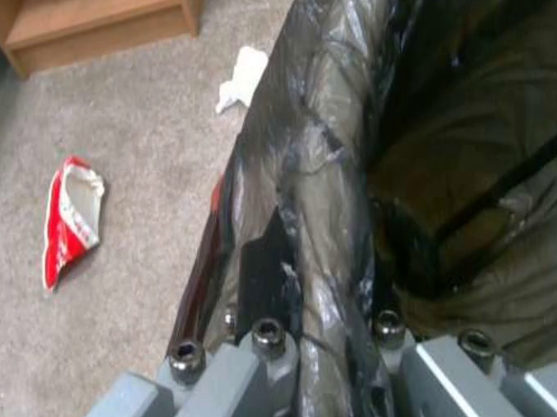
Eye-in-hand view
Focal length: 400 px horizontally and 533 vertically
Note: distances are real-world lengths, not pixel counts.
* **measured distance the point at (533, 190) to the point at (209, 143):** 19.6 in
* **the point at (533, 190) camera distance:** 9.8 in
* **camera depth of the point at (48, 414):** 19.7 in
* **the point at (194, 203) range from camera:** 24.3 in
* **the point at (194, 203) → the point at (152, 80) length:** 10.0 in
